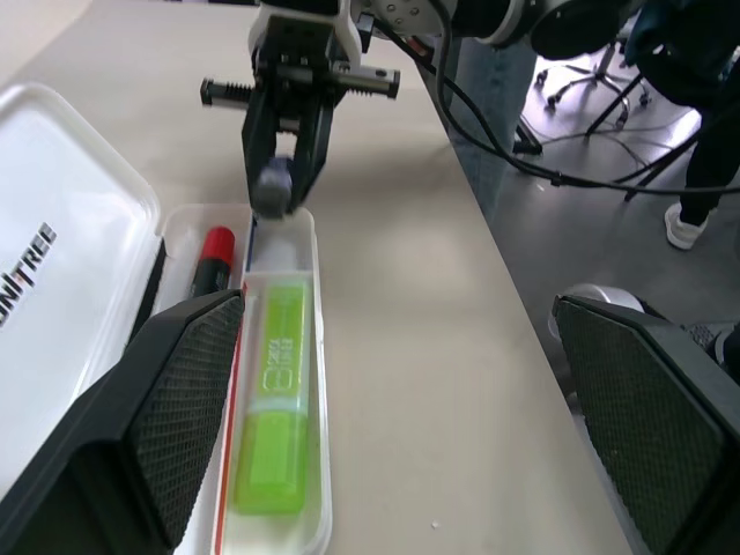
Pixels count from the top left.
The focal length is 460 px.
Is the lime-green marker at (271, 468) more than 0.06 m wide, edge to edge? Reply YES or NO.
NO

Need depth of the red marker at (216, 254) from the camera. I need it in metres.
0.250

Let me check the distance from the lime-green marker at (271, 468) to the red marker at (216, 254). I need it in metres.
0.124

